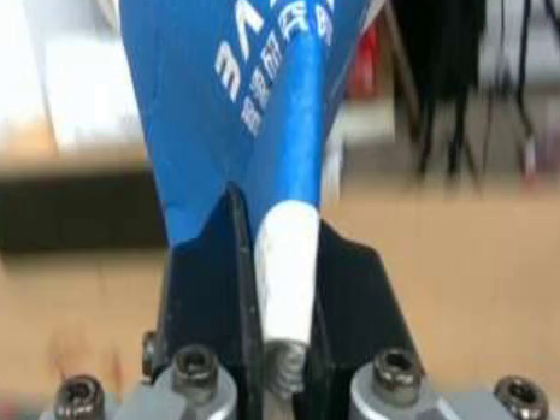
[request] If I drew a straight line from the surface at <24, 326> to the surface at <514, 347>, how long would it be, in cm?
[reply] I get 29.5cm.
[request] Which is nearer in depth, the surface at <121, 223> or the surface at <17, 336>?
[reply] Should be the surface at <17, 336>.
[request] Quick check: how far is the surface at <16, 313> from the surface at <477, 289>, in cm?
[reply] 29.6cm
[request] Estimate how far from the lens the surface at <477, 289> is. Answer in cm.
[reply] It's about 36.3cm away.
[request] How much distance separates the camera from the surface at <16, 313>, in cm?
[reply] About 37.7cm.
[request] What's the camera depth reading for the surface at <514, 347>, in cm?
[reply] It's 32.9cm away.
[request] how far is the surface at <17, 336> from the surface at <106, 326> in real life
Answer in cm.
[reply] About 5.9cm apart.
